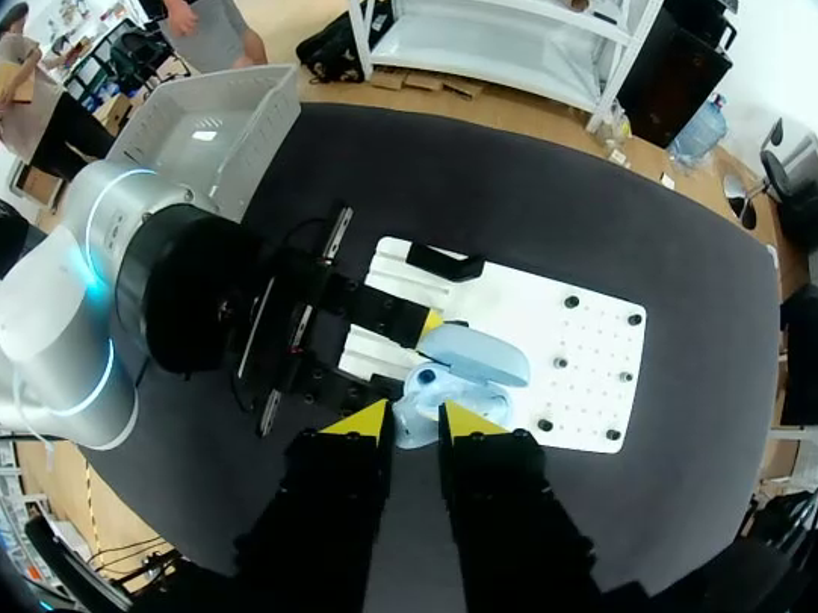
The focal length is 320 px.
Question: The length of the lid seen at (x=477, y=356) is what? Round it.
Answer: 4 cm

